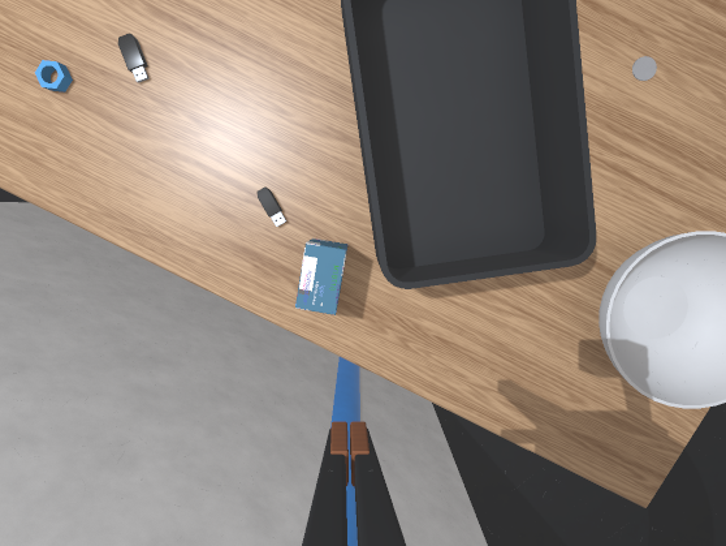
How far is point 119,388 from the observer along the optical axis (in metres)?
0.640

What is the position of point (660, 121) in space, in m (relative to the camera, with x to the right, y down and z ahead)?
(0.293, -0.150, 0.442)

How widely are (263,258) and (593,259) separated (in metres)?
0.341

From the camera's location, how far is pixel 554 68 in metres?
0.378

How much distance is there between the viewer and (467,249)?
0.454 metres

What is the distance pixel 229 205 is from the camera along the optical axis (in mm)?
447

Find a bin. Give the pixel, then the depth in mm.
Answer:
(469, 110), 434 mm

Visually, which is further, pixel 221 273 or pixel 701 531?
pixel 701 531

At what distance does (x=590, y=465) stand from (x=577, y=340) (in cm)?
14.0

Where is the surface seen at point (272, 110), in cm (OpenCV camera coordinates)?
(-9.2, -16.5, 43.4)

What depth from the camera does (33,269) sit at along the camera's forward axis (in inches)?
33.25

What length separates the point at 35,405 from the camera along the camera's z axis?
1.739ft

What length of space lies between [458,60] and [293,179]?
20.0cm

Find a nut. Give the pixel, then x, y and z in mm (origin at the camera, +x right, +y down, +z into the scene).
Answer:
[48, 71], at (-315, -202, 420)

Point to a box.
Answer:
(322, 276)

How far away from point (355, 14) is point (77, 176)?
1.074ft

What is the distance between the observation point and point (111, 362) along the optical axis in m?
0.689

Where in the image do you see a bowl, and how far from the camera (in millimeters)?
[687, 319], 466 millimeters

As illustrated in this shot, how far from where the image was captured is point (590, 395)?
481 mm

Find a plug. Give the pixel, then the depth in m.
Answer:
(271,206), 0.437 m

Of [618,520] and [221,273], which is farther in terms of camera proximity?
[618,520]
